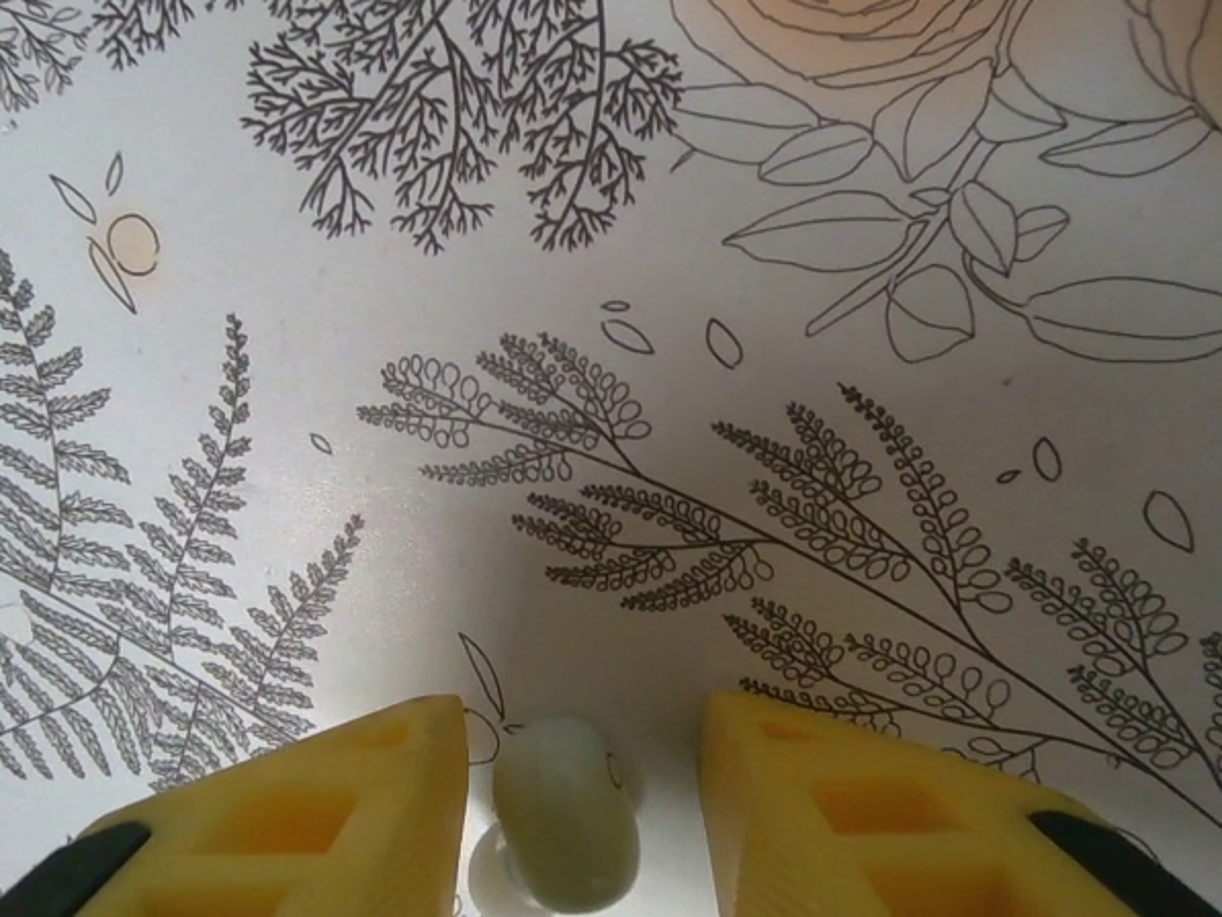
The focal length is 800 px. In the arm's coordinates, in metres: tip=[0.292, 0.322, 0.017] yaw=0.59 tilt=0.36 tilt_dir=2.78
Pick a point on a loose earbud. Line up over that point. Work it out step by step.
Loose earbud: at (568, 836)
Going straight down, the gripper lands at: (583, 729)
Gap right in the picture ~ -0.001 m
Gap up in the picture ~ -0.008 m
Picture right, in the arm's axes = (cos(yaw), sin(yaw)) = (cos(0.59), sin(0.59)) = (0.831, 0.556)
Picture up, in the arm's axes = (-sin(yaw), cos(yaw)) = (-0.556, 0.831)
Move = gap right * picture right + gap up * picture up = -0.001 * (0.831, 0.556) + (-0.008) * (-0.556, 0.831) = (0.004, -0.007) m
Target = tip + move = (0.292, 0.322) + (0.004, -0.007) = (0.296, 0.315) m
Length of the move = sqrt(0.004**2 + (-0.007)**2) = 0.008 m
Lined up before the move (within 0.02 m)? 0.008 < 0.02, so yes
